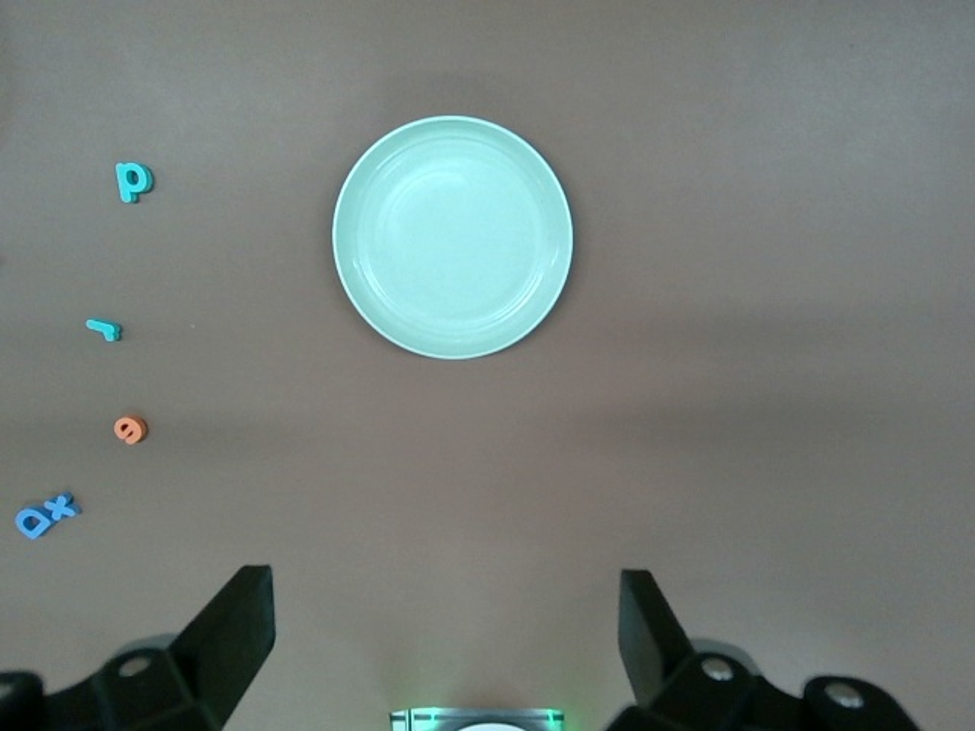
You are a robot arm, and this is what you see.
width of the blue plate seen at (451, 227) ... 0.20 metres.
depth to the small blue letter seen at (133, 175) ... 0.49 metres.
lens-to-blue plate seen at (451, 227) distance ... 0.50 metres.
